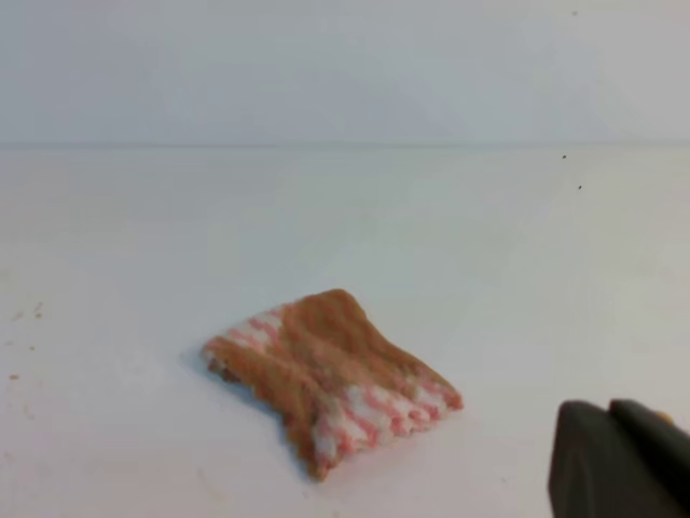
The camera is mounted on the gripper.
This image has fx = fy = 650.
Find the rag and give the pixel.
(329, 378)

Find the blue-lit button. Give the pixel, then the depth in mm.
Not visible.

Estimate how far from the lens the spot at (384, 286) is.
431 millimeters.

